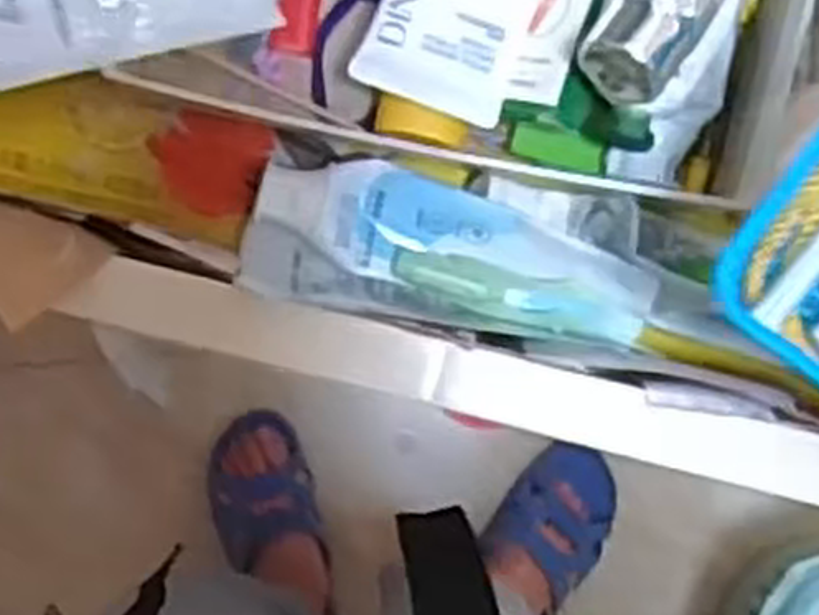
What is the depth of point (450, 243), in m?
0.49
